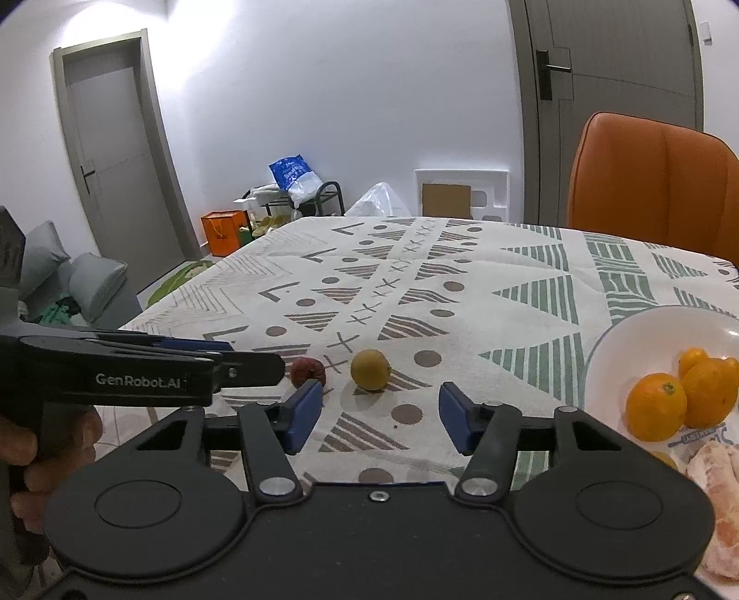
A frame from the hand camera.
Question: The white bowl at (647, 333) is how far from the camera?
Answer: 17.3 centimetres.

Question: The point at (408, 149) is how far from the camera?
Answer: 159.8 centimetres.

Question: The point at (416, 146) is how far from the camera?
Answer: 156.8 centimetres.

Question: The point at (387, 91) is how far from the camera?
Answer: 146.4 centimetres.

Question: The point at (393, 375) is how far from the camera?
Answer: 22.8 centimetres.

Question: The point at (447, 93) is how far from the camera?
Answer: 135.6 centimetres.

